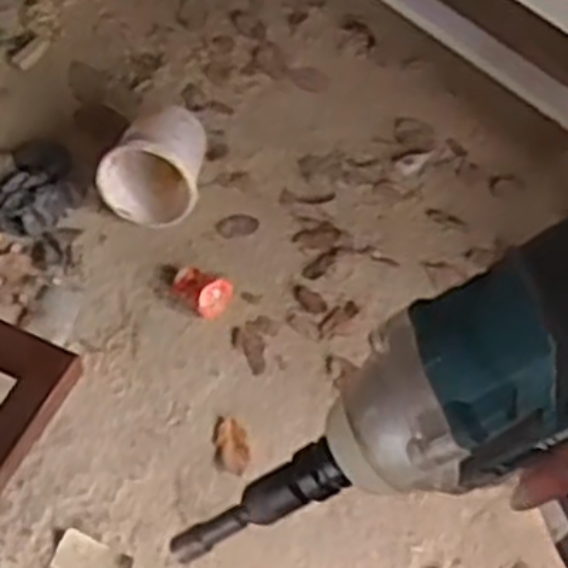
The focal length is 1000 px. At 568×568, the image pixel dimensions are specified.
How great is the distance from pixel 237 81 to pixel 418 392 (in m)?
1.919

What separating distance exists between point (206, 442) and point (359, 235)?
1.698 feet

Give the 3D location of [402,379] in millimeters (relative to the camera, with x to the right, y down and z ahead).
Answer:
(38, 31, 319)

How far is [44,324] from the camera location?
1840 mm

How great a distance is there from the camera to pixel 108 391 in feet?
5.696

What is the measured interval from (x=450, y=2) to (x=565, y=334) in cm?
204.5

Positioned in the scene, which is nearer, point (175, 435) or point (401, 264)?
point (175, 435)

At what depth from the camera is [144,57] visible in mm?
2227

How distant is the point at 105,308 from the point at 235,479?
1.410ft

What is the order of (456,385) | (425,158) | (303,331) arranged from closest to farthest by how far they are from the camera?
(456,385) → (303,331) → (425,158)

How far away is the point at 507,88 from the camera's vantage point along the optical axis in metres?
2.112

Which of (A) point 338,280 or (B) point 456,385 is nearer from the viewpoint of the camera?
(B) point 456,385

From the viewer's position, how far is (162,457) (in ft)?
5.497

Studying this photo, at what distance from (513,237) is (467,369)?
1.713 m

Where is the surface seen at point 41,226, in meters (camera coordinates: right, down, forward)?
(-0.467, -0.110, 1.930)

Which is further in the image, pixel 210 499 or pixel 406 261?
pixel 406 261

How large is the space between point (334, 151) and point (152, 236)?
1.454 ft

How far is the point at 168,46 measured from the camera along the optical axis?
2.224 m

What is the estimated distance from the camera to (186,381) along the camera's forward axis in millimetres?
1807

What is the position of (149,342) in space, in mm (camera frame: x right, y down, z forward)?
(-243, 107, 1801)

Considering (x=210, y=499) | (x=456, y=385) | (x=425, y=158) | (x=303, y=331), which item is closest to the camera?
(x=456, y=385)

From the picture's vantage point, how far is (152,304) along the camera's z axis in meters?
1.857

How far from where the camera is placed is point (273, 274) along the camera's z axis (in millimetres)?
1878
